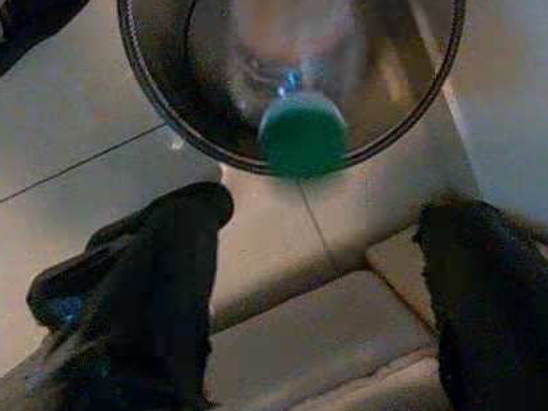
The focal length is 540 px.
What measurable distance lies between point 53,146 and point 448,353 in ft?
2.111

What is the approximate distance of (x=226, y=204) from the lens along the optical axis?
0.686 m

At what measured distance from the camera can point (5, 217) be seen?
0.663m

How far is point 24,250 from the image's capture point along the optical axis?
676 millimetres

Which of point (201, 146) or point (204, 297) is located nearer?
point (204, 297)

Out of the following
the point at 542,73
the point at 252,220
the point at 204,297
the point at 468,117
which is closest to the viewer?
the point at 204,297

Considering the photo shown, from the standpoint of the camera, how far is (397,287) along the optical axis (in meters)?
0.536

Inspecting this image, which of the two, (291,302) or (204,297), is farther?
(291,302)

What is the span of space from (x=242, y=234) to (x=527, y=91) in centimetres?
40.2

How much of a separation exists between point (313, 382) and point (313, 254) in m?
0.264

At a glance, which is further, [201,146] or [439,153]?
[439,153]

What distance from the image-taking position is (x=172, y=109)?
0.410 m

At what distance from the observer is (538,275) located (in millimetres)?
71

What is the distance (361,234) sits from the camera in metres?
0.705

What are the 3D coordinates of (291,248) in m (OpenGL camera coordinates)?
(0.023, -0.055, -0.710)

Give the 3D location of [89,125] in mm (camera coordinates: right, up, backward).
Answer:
(-222, 96, -648)

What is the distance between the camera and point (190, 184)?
0.686m

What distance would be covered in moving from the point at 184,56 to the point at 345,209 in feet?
0.936

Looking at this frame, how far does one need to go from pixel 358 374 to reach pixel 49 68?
0.478 metres

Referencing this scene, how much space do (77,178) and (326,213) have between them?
0.313 metres

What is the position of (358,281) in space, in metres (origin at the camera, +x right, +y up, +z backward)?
(0.091, -0.081, -0.586)

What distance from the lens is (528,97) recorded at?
1.335 ft

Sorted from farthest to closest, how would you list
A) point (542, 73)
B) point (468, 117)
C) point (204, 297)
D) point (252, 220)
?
1. point (252, 220)
2. point (468, 117)
3. point (542, 73)
4. point (204, 297)
